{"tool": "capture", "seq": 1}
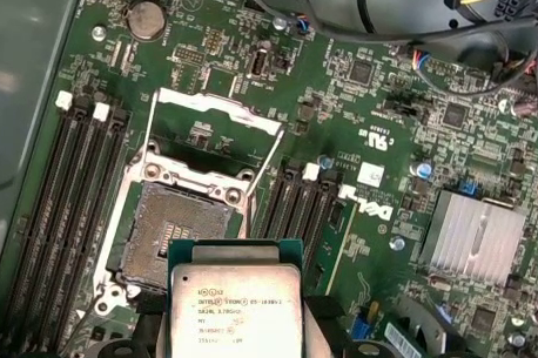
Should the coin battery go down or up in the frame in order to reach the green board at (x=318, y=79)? down
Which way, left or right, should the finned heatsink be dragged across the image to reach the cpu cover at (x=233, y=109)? left
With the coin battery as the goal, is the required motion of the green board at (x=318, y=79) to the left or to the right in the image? left
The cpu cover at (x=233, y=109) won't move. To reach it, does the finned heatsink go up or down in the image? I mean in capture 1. up
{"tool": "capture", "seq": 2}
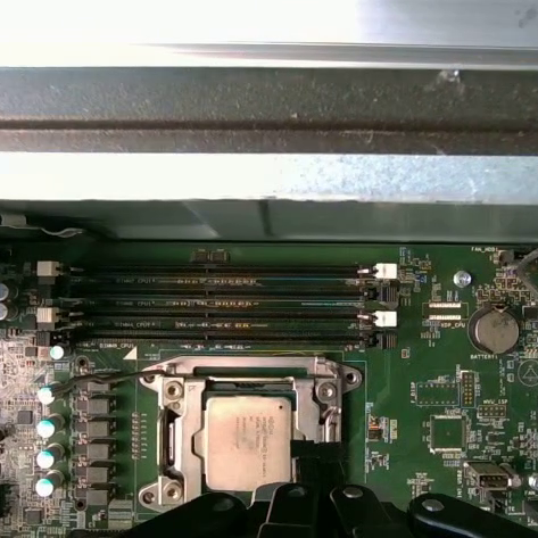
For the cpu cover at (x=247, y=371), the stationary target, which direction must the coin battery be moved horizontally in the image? left
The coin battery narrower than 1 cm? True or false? false
